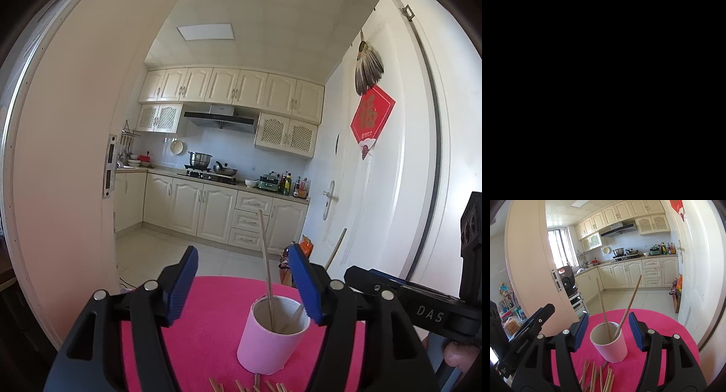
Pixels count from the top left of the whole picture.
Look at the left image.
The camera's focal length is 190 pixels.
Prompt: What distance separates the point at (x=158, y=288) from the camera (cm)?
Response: 7.2 centimetres or so.

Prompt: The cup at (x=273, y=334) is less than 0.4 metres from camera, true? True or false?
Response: True

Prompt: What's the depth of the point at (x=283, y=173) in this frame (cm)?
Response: 244.0 centimetres.

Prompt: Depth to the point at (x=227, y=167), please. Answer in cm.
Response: Approximately 252.3 centimetres.

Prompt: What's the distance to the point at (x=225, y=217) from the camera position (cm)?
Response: Maybe 214.5 centimetres.

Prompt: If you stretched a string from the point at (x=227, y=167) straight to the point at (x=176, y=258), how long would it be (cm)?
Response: My estimate is 138.3 centimetres.

